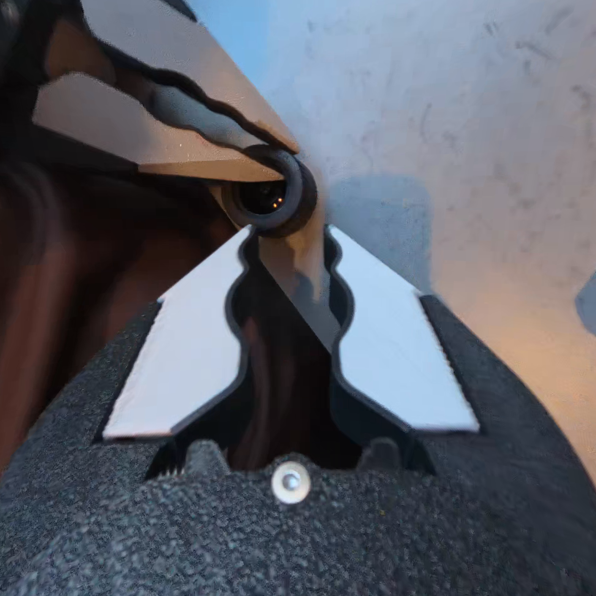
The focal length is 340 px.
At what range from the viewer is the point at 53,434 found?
2.52 inches

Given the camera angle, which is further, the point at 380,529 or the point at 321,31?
the point at 321,31

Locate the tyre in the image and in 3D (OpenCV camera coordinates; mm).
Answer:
[303,199], at (3, -46, 152)

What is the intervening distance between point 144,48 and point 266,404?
16.2 cm

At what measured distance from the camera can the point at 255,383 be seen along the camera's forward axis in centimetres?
17.3

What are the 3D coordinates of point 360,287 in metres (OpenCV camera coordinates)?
(0.018, -0.004, 0.100)

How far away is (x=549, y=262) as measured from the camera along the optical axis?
133 millimetres

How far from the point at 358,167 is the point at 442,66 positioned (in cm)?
5.6

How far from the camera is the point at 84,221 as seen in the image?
0.163 meters

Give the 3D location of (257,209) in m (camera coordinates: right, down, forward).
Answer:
(-0.021, -0.046, 0.169)

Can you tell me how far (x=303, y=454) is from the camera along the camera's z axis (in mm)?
175

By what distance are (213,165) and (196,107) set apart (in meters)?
0.084

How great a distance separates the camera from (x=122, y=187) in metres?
0.184

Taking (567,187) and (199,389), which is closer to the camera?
(199,389)

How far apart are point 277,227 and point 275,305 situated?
0.043 metres

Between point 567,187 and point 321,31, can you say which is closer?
point 567,187

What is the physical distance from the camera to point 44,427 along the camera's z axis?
6.5 centimetres

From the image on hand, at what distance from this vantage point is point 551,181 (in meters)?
0.131
